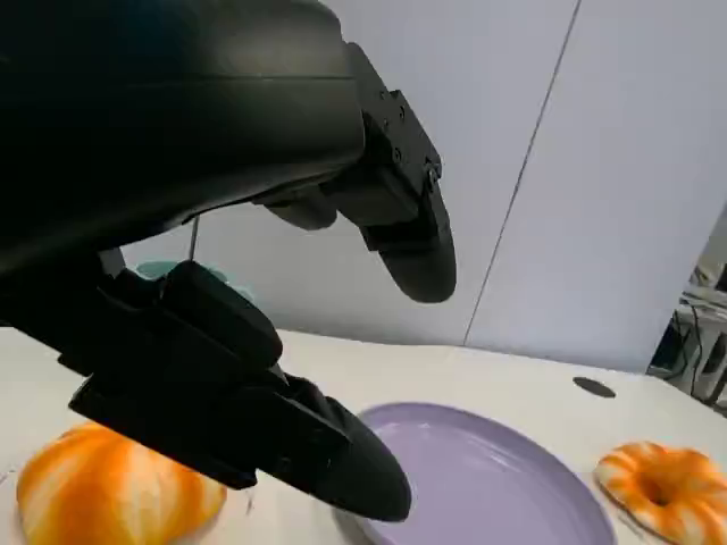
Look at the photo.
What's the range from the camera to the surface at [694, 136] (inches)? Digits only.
26.0
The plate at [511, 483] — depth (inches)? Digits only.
14.3
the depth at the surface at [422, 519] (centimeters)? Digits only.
30.1
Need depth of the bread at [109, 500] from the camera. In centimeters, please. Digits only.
22.4
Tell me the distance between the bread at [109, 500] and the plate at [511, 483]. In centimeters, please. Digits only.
29.0
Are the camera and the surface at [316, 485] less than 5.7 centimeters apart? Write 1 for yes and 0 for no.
0
